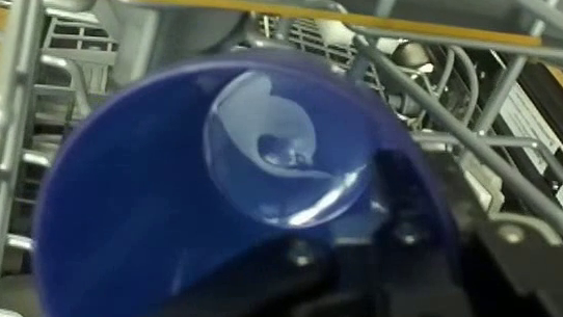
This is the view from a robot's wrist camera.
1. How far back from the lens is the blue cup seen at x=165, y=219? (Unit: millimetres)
173 mm.
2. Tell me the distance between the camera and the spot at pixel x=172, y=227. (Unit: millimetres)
174 mm.
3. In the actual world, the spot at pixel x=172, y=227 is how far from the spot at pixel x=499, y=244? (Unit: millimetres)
77 mm.
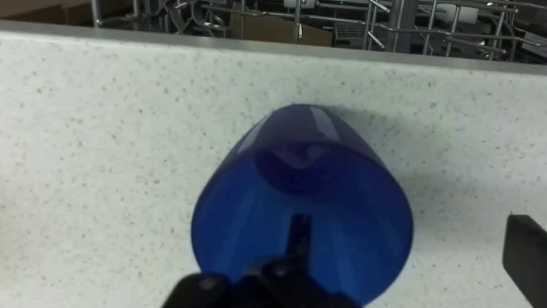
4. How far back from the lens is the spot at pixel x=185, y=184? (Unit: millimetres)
236 mm.
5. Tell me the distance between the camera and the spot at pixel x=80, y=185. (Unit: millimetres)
237 mm.
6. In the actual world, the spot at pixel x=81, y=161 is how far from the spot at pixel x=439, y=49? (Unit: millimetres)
390 mm.
